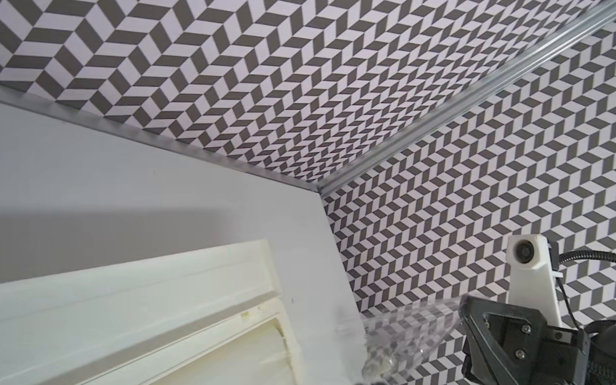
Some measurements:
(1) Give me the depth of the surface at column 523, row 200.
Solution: 67.9 cm
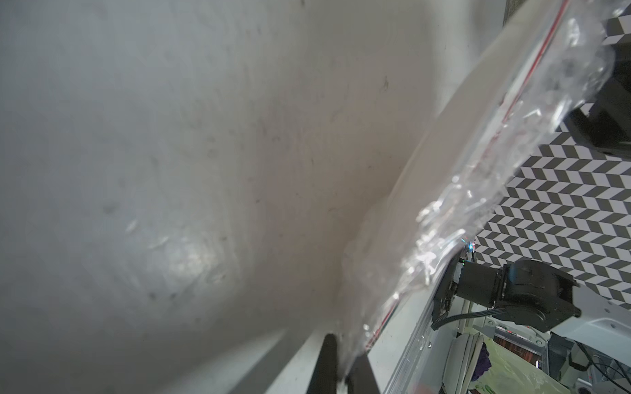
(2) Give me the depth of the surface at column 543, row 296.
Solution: 27.9 cm
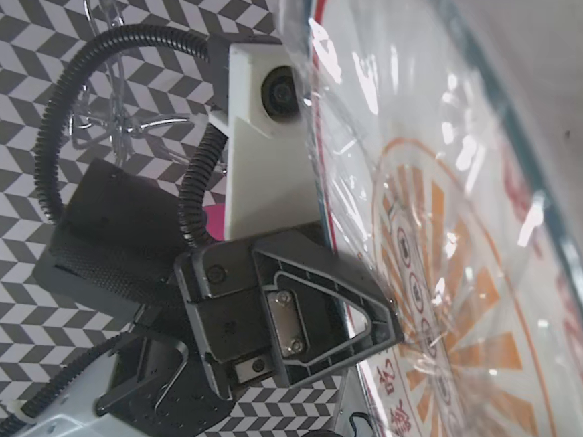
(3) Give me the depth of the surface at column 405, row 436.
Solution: 16.0 cm
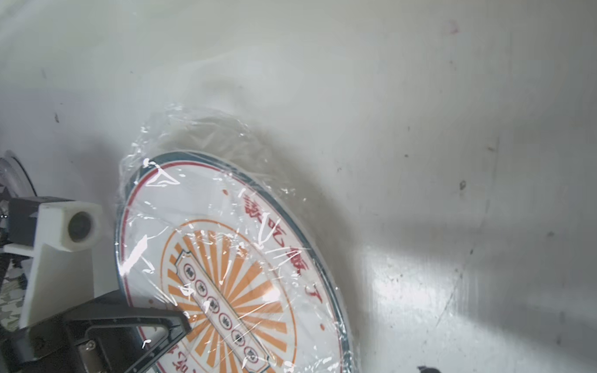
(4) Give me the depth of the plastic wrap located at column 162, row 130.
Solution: 19.0 cm
